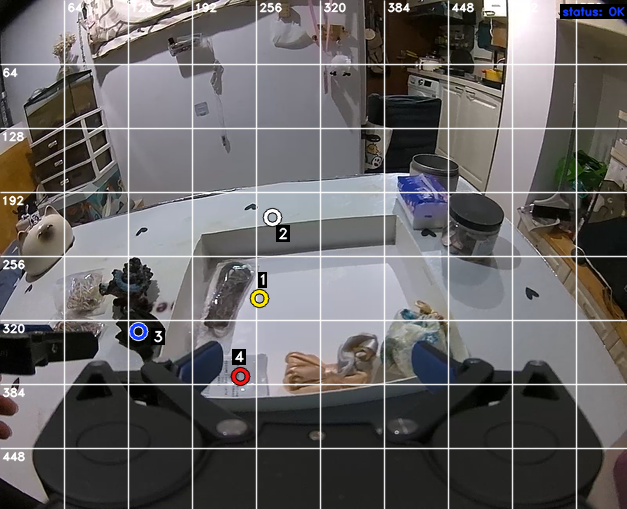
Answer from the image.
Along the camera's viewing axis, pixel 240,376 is 30 cm out.
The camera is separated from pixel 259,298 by 40 cm.
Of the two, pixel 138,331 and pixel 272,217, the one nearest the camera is pixel 138,331.
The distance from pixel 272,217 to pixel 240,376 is 34 cm.
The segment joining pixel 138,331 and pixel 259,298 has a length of 18 cm.
